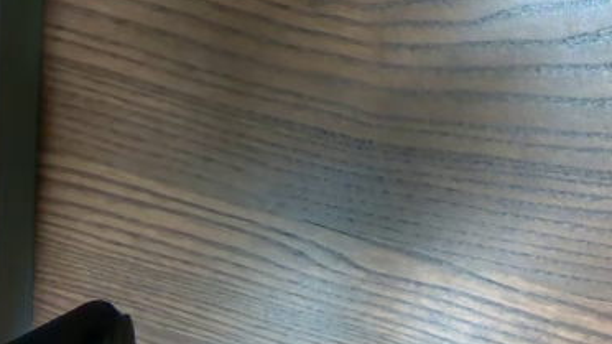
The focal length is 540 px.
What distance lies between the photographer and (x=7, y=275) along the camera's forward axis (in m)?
0.22

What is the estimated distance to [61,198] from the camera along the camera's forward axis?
0.24m

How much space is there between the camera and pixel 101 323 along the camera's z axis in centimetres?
9.6

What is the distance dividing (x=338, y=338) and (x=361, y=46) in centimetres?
12.4

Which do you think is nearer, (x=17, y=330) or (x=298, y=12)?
(x=298, y=12)

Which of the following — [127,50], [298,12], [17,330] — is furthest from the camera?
[17,330]

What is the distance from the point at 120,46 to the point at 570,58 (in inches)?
6.39

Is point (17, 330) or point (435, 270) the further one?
point (17, 330)

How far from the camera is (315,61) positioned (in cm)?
19.2

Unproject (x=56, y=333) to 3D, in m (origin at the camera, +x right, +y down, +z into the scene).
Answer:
(-0.036, 0.024, 0.086)

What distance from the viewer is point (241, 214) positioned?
0.22 meters

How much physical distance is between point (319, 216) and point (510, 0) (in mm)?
107

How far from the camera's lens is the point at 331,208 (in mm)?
211

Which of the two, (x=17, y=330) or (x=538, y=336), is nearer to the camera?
(x=538, y=336)

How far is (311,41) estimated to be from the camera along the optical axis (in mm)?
189

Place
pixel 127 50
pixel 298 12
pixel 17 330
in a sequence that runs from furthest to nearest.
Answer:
pixel 17 330 → pixel 127 50 → pixel 298 12

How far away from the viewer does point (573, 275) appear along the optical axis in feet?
0.65

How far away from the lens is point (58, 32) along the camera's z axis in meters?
0.21

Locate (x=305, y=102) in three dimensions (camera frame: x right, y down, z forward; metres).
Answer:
(0.000, -0.026, 0.198)

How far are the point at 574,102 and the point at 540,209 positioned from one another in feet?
0.14

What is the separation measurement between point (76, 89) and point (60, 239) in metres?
0.07

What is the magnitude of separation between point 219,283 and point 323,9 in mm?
123

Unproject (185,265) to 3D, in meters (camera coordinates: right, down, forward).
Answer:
(-0.050, 0.039, 0.237)
